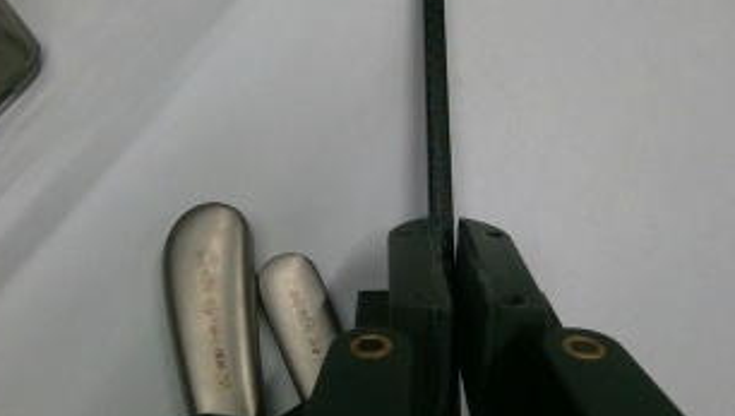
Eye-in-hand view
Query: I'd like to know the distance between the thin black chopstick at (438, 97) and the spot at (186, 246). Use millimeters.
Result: 70 millimeters
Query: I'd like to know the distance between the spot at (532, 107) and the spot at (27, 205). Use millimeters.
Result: 124 millimeters
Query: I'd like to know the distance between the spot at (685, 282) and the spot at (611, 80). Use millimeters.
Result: 57 millimeters
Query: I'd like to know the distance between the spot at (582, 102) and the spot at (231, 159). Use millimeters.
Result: 91 millimeters
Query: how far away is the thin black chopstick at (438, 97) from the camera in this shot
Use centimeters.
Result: 13 centimeters
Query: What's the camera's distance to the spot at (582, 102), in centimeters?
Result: 14 centimeters
